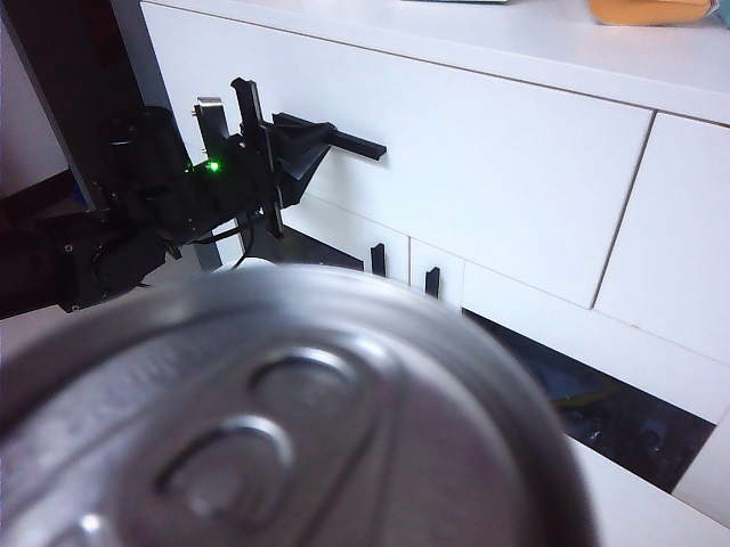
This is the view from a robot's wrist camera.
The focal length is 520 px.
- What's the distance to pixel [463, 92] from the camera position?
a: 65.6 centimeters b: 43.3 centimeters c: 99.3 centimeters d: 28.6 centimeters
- b
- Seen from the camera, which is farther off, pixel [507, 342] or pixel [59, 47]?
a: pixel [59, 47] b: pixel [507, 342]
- a
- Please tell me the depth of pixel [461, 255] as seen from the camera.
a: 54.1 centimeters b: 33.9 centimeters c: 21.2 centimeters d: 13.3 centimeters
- a
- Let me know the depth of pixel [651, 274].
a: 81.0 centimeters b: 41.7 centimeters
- b
